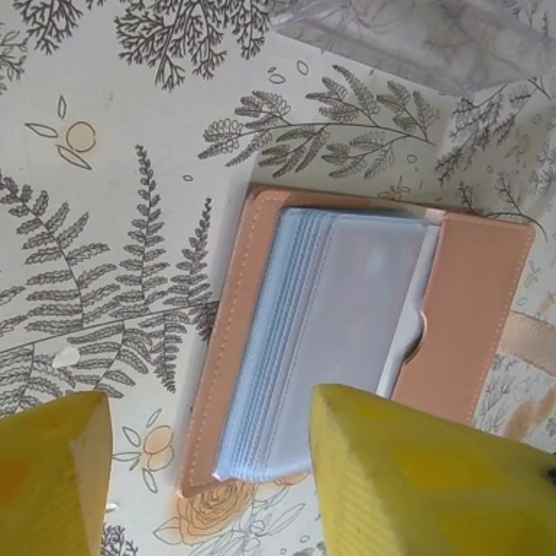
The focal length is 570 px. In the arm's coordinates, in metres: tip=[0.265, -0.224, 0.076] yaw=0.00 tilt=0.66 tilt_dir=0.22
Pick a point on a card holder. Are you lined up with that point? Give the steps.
Card holder: at (369, 339)
Where the gripper would land if it went straight down: (60, 288)
Gap right in the picture ≈ 0.105 m
Gap up in the picture ≈ -0.047 m
Picture right, in the arm's axes = (cos(yaw), sin(yaw)) = (cos(0.00), sin(0.00)) = (1.000, 0.000)
Picture up, in the arm's axes = (-sin(yaw), cos(yaw)) = (0.000, 1.000)
Move = gap right * picture right + gap up * picture up = 0.105 * (1.000, 0.000) + (-0.047) * (0.000, 1.000) = (0.105, -0.047) m
New position = tip + move = (0.265, -0.224) + (0.105, -0.047) = (0.370, -0.271) m
Distance to move = sqrt(0.105^2 + (-0.047)^2) = 0.115 m
Lined up (within 0.02 m)? 0.115 >= 0.02, so no
